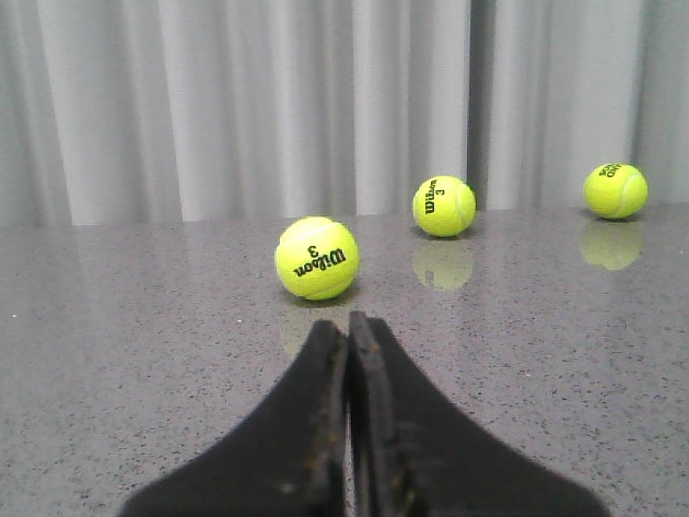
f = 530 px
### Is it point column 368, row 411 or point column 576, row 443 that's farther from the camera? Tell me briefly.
point column 576, row 443

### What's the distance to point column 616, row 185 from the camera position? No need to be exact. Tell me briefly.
Looks like 61 centimeters.

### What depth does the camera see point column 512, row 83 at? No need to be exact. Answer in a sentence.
It's roughly 66 centimeters from the lens.

